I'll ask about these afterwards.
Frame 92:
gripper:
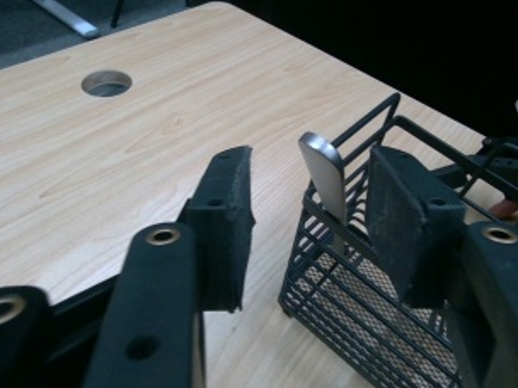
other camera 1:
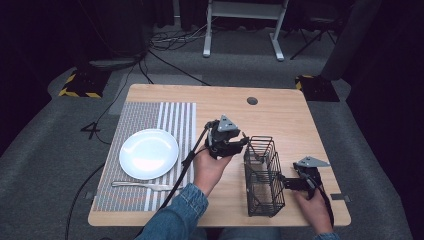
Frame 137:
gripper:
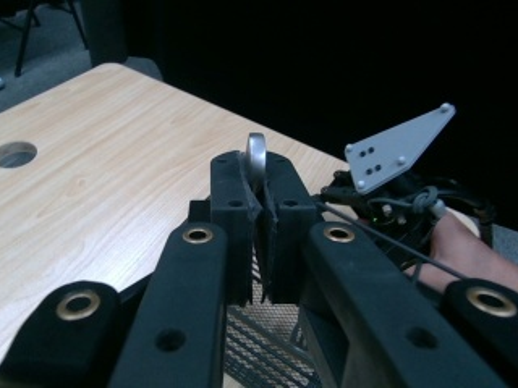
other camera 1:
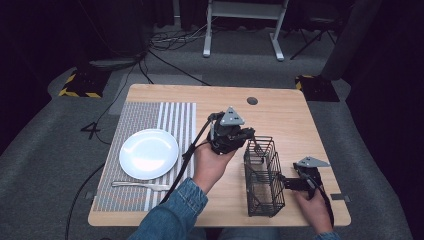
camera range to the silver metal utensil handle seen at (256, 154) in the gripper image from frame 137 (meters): 0.102
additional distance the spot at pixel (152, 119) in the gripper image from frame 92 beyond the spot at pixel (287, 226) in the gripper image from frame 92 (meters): 0.072
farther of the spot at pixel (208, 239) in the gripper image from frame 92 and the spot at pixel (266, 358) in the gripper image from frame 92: spot at pixel (266, 358) in the gripper image from frame 92
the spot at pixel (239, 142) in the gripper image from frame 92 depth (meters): 0.359
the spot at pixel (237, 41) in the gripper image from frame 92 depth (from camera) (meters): 0.485
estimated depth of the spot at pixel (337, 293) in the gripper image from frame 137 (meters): 0.066
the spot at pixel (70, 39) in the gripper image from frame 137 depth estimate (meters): 1.969
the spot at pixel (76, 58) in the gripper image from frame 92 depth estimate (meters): 0.429
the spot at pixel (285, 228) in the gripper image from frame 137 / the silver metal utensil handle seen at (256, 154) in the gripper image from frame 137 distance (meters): 0.026
